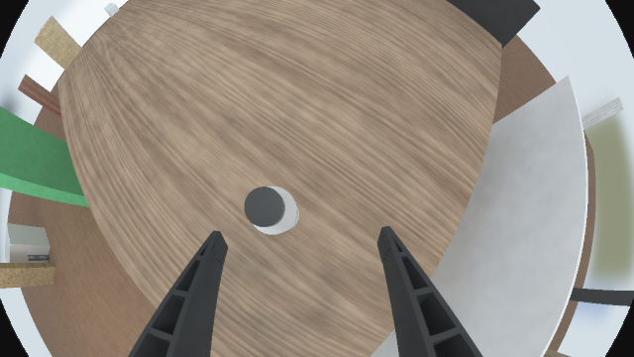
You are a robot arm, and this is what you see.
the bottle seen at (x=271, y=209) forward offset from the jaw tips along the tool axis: 2.7 cm
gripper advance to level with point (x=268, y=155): 18.2 cm
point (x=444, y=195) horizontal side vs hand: Right
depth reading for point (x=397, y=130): 32.0 cm
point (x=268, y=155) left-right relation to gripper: Left
